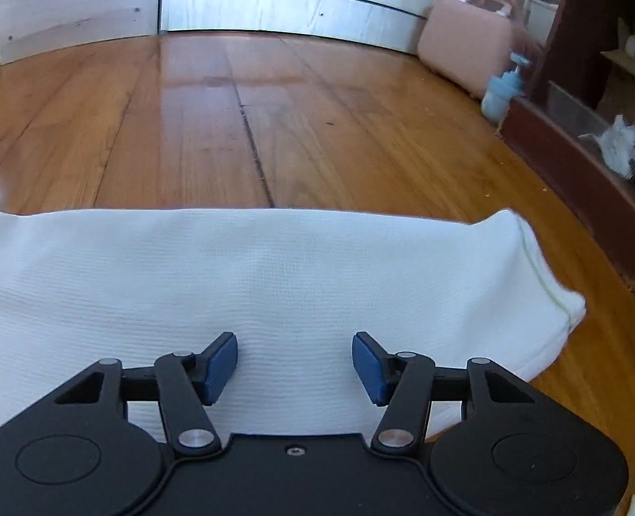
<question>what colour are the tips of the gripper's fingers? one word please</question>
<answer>blue</answer>
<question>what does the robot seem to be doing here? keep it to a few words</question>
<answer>handling a cloth, maybe folding it</answer>
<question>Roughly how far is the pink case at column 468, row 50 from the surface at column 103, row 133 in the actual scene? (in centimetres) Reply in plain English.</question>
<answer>Going straight from the pink case at column 468, row 50 to the surface at column 103, row 133 covers 71.5 centimetres.</answer>
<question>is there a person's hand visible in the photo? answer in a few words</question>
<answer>no, none visible</answer>
